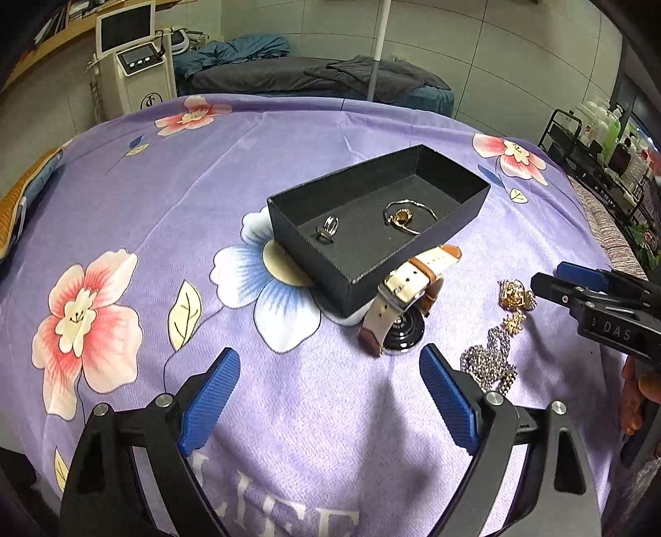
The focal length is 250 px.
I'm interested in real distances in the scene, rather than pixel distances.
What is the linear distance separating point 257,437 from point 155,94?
1.466 m

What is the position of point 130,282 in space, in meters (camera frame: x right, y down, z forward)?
(-0.168, 0.003, 0.165)

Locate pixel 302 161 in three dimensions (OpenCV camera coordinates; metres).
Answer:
(-0.034, -0.144, 0.286)

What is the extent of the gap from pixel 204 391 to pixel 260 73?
1.226m

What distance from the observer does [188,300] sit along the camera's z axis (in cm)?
16.5

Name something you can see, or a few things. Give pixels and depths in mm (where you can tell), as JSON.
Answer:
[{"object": "watch", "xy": [407, 298], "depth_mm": 120}, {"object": "dark treatment bed", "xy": [310, 74], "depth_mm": 688}, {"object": "silver ring", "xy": [328, 229]}, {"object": "silver chain", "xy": [491, 364]}, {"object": "black open box", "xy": [351, 181], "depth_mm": 220}, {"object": "gold bangle", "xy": [407, 215]}]

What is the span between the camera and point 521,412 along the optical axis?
6.1 cm

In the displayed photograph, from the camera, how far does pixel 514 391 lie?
0.129 m

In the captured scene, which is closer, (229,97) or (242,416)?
(242,416)

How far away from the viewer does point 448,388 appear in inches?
3.20

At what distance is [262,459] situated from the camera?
10.2cm

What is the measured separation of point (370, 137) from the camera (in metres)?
0.334

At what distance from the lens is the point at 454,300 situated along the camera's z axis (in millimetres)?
177

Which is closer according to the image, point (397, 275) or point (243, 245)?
point (397, 275)

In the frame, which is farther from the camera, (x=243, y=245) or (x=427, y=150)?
(x=427, y=150)

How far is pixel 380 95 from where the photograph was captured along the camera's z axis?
64.7 cm

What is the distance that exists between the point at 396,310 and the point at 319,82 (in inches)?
35.44

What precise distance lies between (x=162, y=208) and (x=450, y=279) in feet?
0.948
